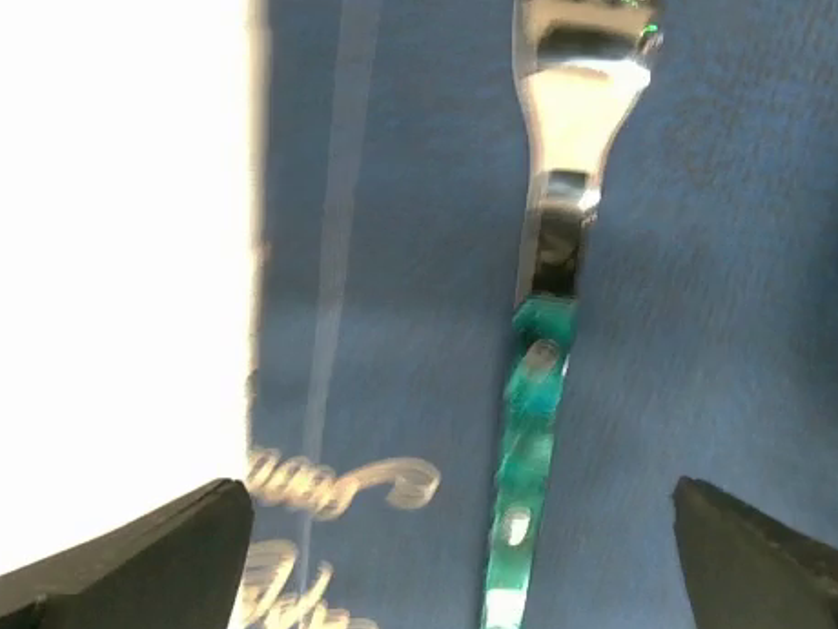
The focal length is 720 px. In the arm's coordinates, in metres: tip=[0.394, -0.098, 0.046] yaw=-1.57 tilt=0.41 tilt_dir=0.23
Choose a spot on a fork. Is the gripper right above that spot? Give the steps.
Fork: at (585, 39)
Where the gripper would land: (475, 427)
Gap right in the picture ≈ 0.022 m
Gap up in the picture ≈ 0.084 m
Picture right, in the arm's axes = (cos(yaw), sin(yaw)) = (cos(-1.57), sin(-1.57)) = (0.001, -1.000)
Picture up, in the arm's axes = (-sin(yaw), cos(yaw)) = (1.000, 0.001)
Move = gap right · picture right + gap up · picture up = 0.022 · (0.001, -1.000) + 0.084 · (1.000, 0.001) = (0.084, -0.022) m
Goal = tip + move = (0.394, -0.098) + (0.084, -0.022) = (0.478, -0.120) m
Distance to move = √(0.084² + (-0.022)²) = 0.087 m
Lined up (within 0.02 m)? 0.087 ≥ 0.02, so no
